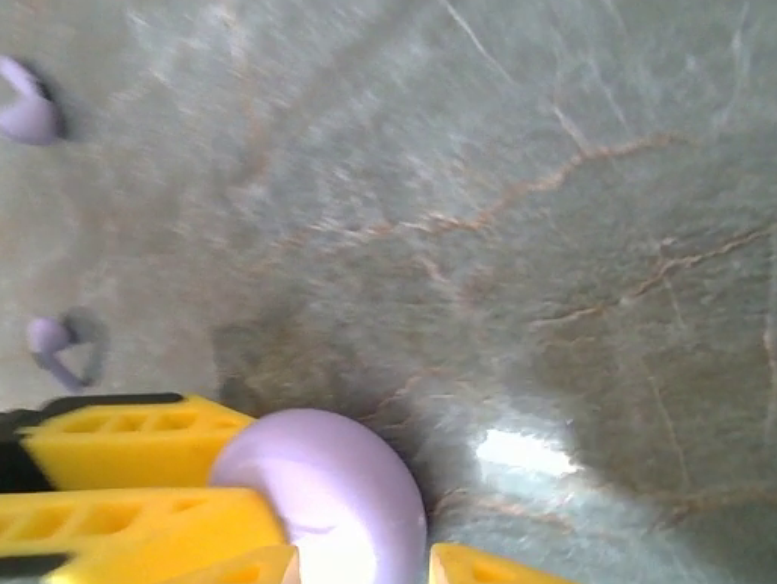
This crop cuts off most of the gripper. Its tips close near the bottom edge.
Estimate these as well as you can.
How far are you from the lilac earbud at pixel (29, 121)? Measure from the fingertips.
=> I estimate 161 mm.
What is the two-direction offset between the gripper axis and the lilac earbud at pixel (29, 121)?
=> Move 98 mm left and 57 mm up.
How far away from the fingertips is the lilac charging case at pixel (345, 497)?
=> Roughly 19 mm.
